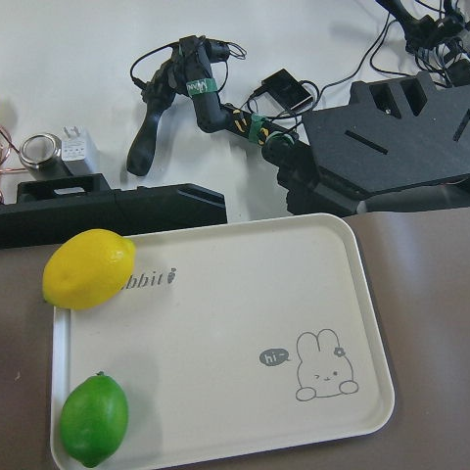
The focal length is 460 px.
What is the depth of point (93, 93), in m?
0.68
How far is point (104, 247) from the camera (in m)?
0.42
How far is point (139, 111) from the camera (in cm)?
67.6
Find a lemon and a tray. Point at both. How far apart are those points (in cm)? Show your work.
Lemon: at (88, 269), depth: about 41.0 cm
Tray: at (238, 340), depth: about 44.4 cm
Difference in the image plane: about 15.0 cm
Depth difference = 44.4 - 41.0 = 3.4 cm
Straight-line distance = sqrt(difference in the image plane^2 + depth difference^2) = sqrt(15.0^2 + 3.4^2) = 15.4 cm
